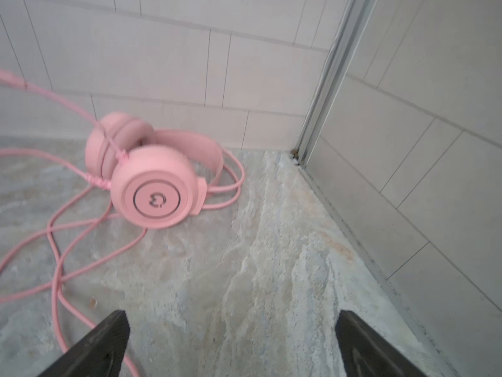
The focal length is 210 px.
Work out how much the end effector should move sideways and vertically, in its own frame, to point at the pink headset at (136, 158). 98 millimeters left, 21 millimeters up
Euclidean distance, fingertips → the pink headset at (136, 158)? 192 millimeters
